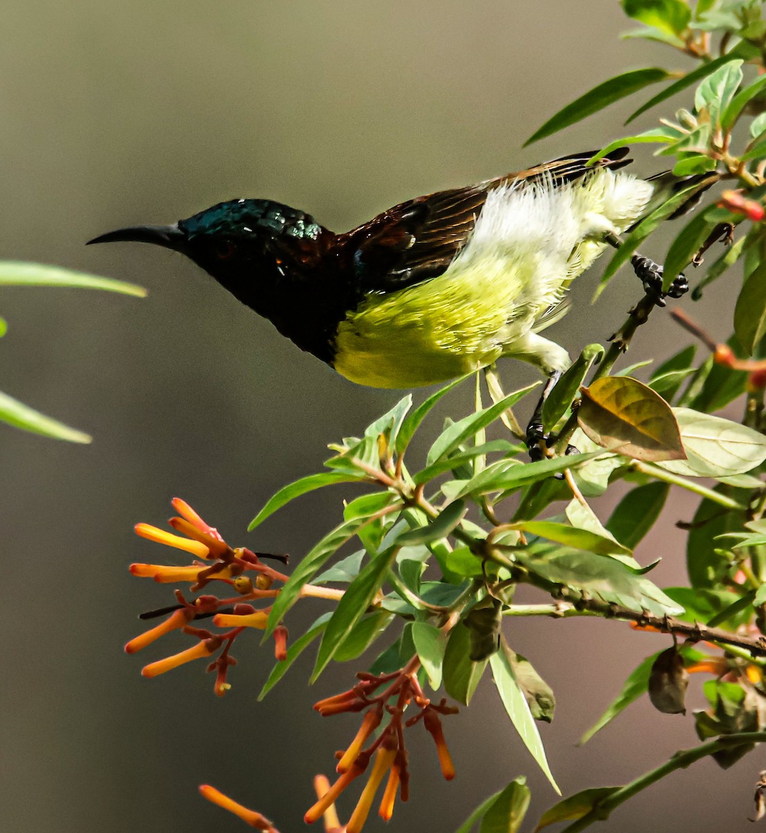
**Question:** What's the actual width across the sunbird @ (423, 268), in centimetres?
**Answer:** 3.4 cm

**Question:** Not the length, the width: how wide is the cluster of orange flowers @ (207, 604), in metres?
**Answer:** 0.027 m

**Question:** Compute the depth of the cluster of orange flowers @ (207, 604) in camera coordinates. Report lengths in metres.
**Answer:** 0.176 m

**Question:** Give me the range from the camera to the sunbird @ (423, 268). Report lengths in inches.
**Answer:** 9.5 in

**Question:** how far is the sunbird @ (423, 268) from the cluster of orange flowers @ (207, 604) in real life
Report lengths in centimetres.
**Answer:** 8.9 cm

